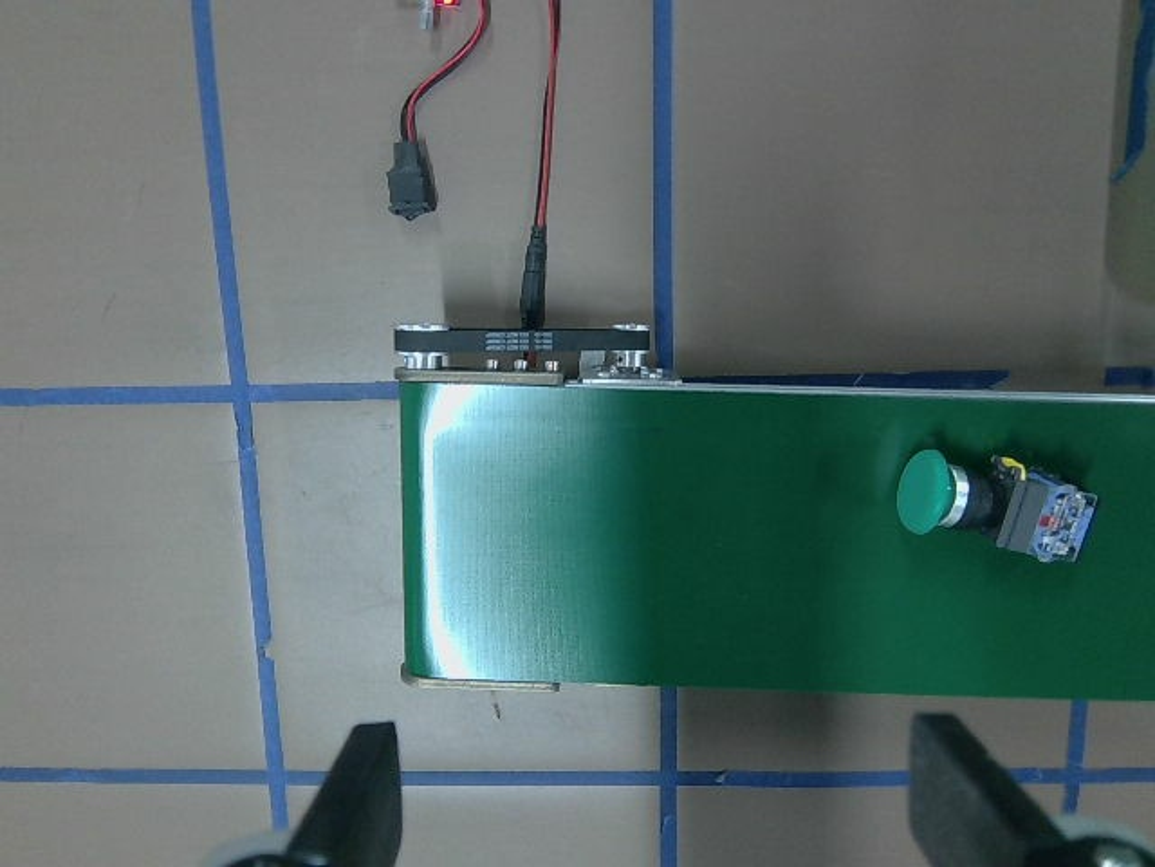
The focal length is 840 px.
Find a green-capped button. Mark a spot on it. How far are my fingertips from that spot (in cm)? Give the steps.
Where the fingertips would meet: at (647, 737), depth ≈ 16.0 cm
Green-capped button: at (928, 479), depth ≈ 38.0 cm
Forward = object depth - fingertip depth = 38.0 - 16.0 = 22.0 cm
Right of the fingertips ≈ 14.5 cm
Down from the fingertips ≈ -3.8 cm
Total distance = sqrt(forward^2 + right^2 + down^2) = sqrt(22.0^2 + 14.5^2 + (-3.8)^2) = 26.6 cm
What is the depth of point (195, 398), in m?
0.477
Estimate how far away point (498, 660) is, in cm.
41.8
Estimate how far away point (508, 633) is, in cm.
41.6
